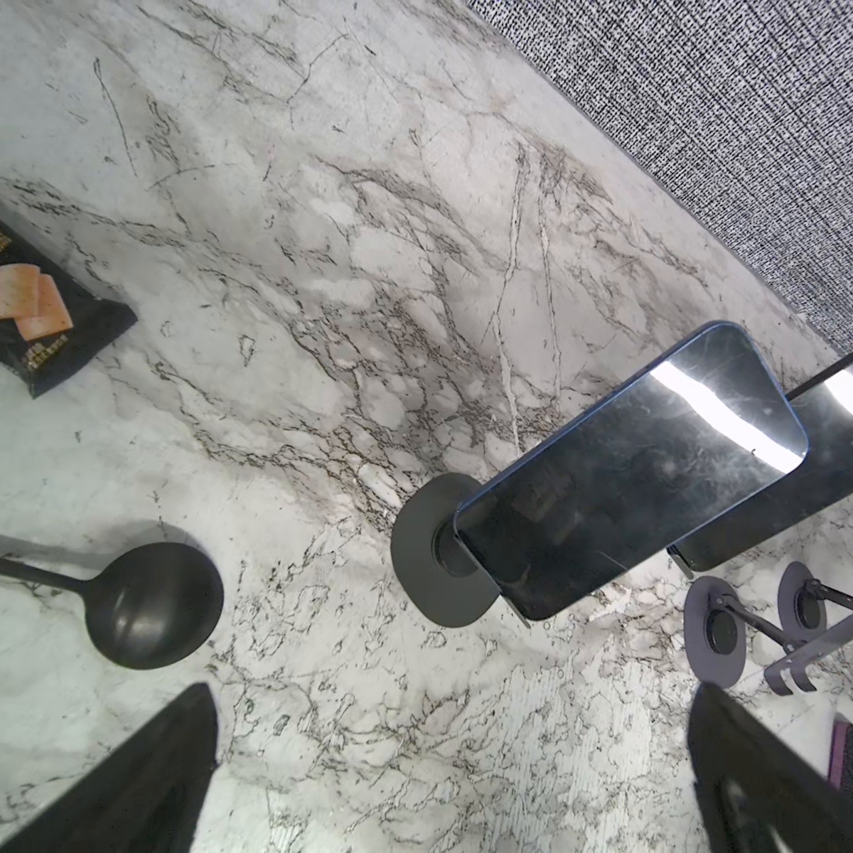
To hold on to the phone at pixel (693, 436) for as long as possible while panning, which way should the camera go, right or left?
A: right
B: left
A
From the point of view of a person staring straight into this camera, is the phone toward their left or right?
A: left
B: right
A
